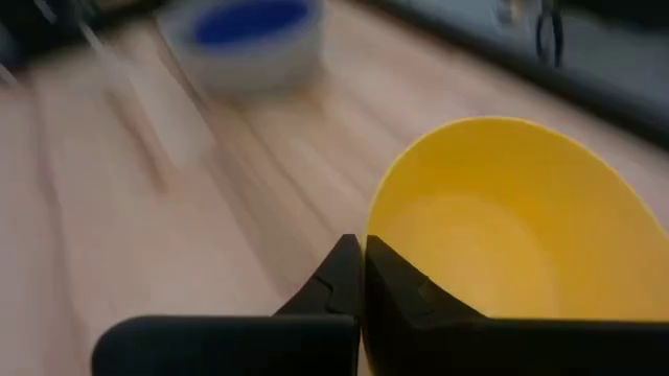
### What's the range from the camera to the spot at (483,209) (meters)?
0.148 meters

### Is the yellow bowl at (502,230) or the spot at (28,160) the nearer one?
The yellow bowl at (502,230)

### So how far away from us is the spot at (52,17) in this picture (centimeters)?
42.7 centimeters

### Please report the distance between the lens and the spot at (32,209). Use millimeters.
272 millimeters

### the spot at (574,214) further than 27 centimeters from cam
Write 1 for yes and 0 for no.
0

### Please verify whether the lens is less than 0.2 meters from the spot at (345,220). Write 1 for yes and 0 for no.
0

